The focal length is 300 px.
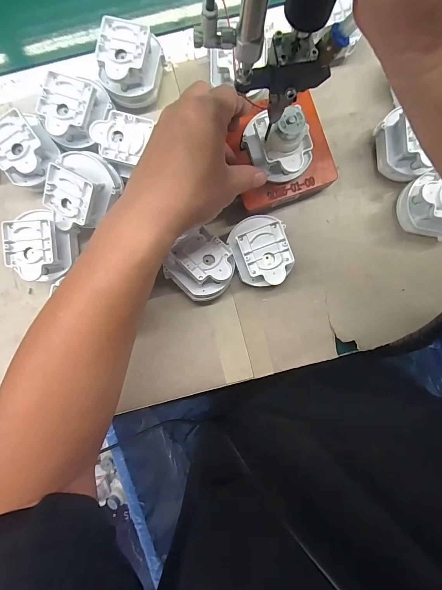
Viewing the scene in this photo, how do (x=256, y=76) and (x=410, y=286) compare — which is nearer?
(x=256, y=76)

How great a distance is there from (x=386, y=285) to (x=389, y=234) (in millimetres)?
56

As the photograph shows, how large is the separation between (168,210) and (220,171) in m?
0.05

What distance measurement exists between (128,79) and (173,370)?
11.74 inches

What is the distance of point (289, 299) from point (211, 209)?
0.505ft

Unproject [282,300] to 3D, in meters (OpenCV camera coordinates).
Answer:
(0.068, 0.006, 0.329)

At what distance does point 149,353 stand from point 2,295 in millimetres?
172

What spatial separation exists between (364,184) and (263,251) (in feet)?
0.49

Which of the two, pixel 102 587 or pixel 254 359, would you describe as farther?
pixel 254 359

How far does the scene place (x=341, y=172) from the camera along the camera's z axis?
32.6 cm

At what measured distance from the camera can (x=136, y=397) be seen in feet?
1.05

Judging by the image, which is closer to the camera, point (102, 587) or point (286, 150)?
point (102, 587)

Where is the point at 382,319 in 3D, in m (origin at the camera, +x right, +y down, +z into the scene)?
(0.179, 0.027, 0.332)

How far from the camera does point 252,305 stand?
328 mm

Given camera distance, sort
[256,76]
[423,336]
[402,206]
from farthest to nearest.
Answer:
[402,206] → [423,336] → [256,76]

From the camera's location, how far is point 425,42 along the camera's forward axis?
0.11 m

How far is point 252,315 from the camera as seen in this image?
1.078 ft

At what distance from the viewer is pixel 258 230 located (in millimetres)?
282

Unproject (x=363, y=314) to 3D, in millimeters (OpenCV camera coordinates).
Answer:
(159, 21, 332)

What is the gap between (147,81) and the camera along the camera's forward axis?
295mm

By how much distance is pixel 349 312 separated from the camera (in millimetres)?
331

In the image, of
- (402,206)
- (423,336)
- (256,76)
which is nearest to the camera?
(256,76)

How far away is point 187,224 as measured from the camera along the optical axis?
0.21 metres
